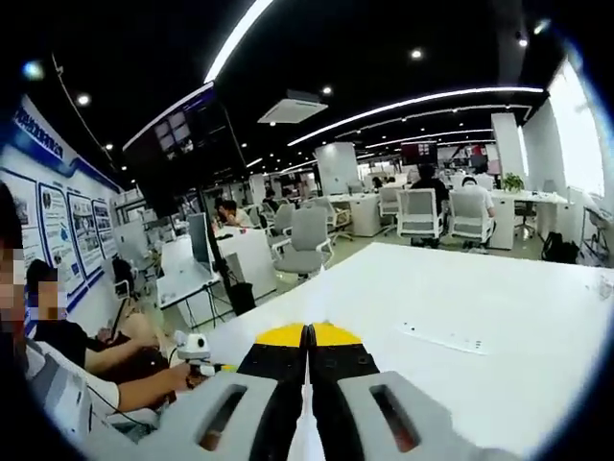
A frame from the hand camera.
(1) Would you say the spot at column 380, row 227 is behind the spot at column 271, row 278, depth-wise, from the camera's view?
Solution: yes
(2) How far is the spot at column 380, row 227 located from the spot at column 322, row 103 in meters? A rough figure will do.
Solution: 2.6 meters
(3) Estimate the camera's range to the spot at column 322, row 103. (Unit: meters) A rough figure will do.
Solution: 2.9 meters
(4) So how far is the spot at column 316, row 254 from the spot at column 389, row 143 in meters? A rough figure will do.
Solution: 4.9 meters
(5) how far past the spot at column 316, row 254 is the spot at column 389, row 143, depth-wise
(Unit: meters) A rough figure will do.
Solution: 3.2 meters
